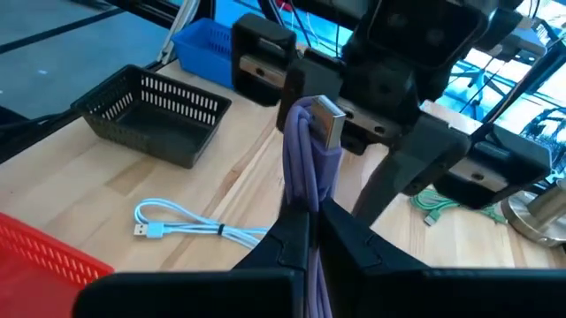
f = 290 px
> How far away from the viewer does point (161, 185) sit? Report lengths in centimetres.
34.5 cm or so.
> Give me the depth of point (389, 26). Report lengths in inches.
About 5.7 in from the camera.
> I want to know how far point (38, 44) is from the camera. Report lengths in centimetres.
It's roughly 171.0 cm from the lens.
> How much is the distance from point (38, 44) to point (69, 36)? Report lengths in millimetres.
Close to 184 mm.
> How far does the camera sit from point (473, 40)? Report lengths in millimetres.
Close to 130 mm.
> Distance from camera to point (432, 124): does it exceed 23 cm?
no
